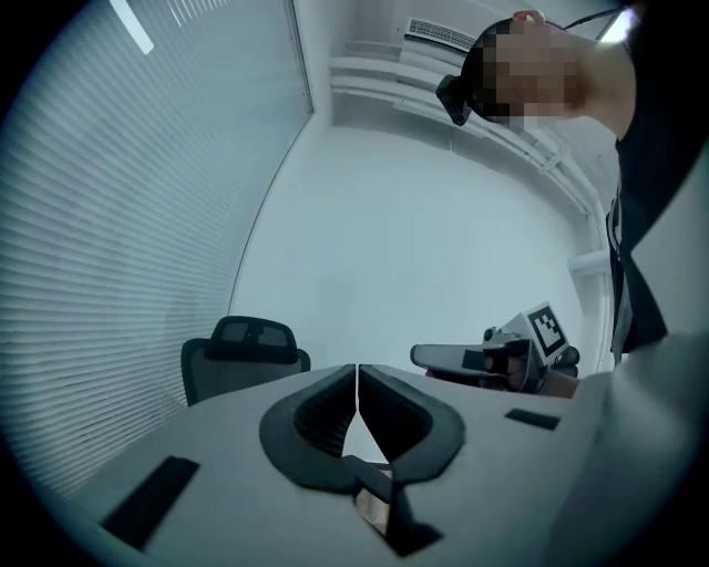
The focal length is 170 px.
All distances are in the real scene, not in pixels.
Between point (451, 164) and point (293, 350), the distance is 1722mm.
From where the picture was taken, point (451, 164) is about 1116mm away.
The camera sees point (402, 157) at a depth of 1105mm.
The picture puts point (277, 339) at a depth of 634mm.
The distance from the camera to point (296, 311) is 869mm.
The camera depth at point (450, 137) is 1182mm.
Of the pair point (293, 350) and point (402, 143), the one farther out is point (402, 143).
